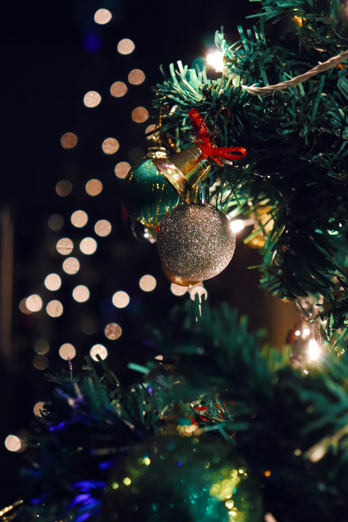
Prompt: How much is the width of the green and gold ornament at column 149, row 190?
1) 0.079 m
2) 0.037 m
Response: 2)

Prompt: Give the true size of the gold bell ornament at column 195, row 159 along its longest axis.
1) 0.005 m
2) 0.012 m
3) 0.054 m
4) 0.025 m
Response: 3)

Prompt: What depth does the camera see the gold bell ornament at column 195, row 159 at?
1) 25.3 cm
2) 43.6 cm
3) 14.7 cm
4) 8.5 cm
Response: 2)

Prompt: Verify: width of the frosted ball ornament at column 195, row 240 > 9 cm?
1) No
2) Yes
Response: 1)

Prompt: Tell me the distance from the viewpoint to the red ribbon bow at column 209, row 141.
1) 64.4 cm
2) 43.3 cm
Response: 2)

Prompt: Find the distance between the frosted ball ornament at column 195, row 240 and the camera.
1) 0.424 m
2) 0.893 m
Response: 1)

